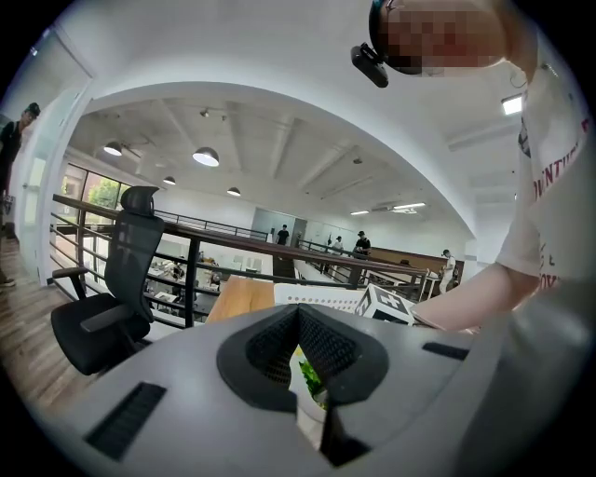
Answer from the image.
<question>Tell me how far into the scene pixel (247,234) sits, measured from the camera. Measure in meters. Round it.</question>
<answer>6.5</answer>
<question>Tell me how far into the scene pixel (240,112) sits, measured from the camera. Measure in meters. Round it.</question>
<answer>2.6</answer>
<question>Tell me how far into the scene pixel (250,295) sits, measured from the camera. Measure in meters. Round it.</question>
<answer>0.6</answer>
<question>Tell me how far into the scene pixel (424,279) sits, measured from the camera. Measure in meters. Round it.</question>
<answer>1.5</answer>
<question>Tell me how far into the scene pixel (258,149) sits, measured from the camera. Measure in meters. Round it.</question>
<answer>4.2</answer>
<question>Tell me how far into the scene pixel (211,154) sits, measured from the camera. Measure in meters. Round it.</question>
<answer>2.1</answer>
